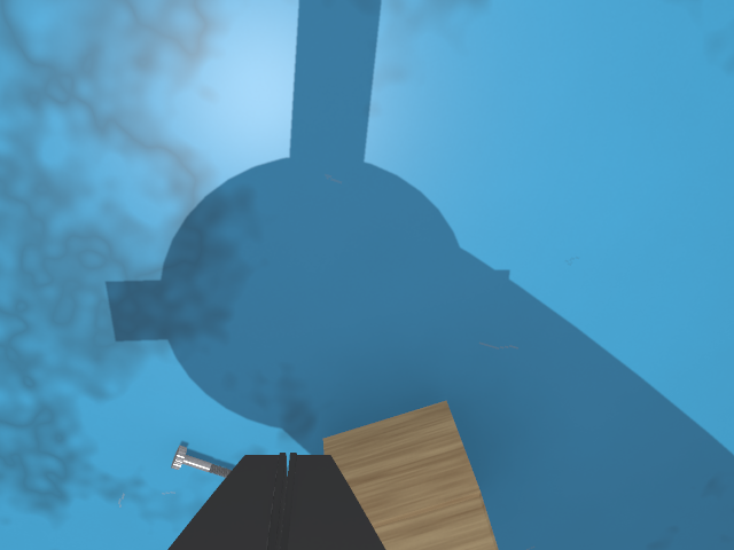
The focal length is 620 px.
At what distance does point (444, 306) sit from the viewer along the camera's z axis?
185 millimetres

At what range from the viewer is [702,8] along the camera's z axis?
15.8 centimetres

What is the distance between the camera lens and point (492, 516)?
22.1cm

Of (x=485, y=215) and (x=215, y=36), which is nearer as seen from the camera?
(x=215, y=36)

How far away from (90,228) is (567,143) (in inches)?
5.13

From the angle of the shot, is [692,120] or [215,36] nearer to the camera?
[215,36]

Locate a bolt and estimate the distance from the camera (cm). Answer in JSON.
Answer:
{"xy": [196, 463], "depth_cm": 19.3}

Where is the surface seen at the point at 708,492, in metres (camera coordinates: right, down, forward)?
(0.122, 0.078, 0.226)

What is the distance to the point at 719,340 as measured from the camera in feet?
0.656

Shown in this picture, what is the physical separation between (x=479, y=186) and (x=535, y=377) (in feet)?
0.220

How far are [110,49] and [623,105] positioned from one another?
0.131m

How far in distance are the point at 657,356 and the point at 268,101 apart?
0.469 feet

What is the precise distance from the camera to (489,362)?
19.4cm

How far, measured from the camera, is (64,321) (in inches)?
6.85

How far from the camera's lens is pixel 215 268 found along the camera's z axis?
172mm

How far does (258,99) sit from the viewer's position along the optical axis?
6.10 inches

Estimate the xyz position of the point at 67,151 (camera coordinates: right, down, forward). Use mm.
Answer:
(-77, -32, 155)

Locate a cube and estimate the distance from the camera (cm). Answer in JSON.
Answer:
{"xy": [415, 481], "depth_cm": 17.1}
